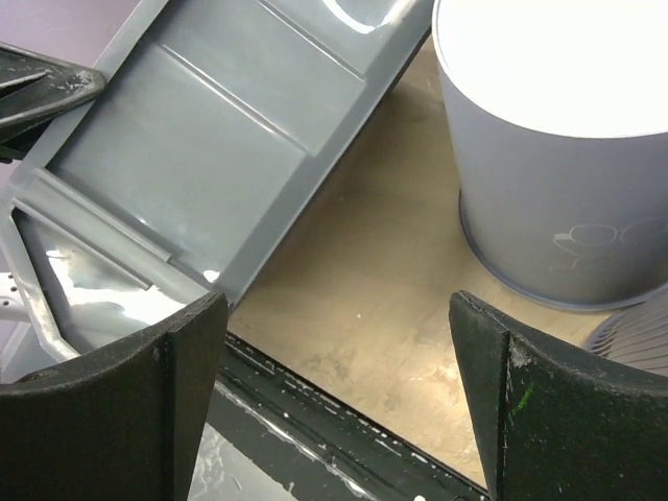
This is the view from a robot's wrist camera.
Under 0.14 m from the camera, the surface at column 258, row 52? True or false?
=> False
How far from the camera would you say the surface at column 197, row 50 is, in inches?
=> 11.1 in
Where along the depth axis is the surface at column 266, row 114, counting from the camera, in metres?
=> 0.294 m
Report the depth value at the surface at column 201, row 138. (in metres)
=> 0.287 m
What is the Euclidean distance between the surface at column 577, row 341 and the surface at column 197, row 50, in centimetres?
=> 41.7 cm
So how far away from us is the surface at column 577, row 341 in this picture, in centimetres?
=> 39.7 cm
